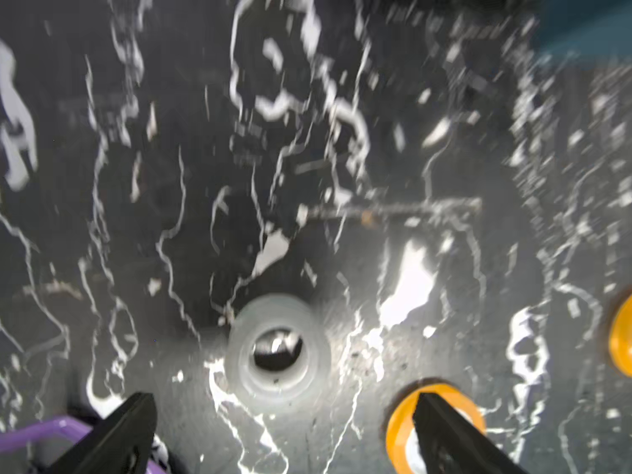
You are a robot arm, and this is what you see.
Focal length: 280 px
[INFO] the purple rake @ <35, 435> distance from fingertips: 12 cm
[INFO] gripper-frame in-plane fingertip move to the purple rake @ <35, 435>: left 11 cm, down 4 cm
